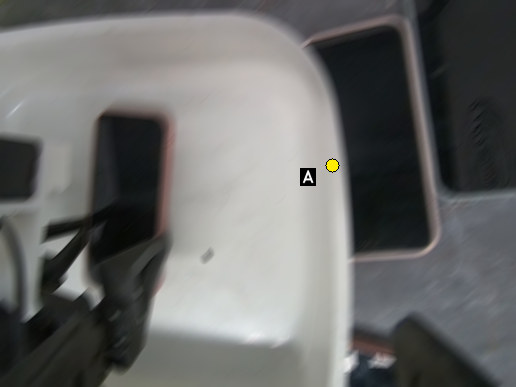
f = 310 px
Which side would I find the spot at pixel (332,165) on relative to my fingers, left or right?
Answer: Right
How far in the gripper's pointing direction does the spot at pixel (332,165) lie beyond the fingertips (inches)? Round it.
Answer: 3 in
